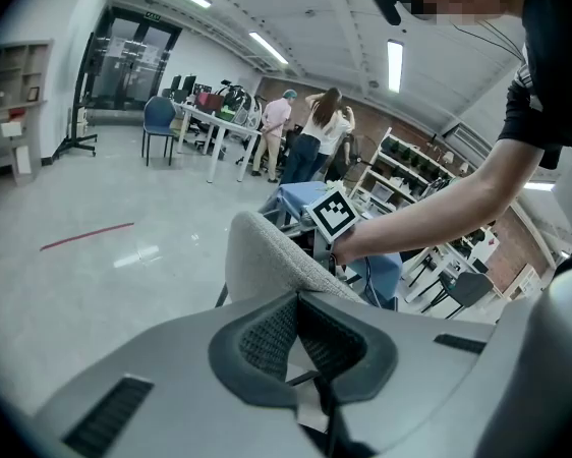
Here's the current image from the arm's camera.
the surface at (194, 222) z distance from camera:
1.22 m.
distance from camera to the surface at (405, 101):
2.30 m.
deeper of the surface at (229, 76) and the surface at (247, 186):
The surface at (229, 76).
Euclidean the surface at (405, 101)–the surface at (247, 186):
4.15 m.
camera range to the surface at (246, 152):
2.04 m.
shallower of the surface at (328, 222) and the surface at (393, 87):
The surface at (328, 222).
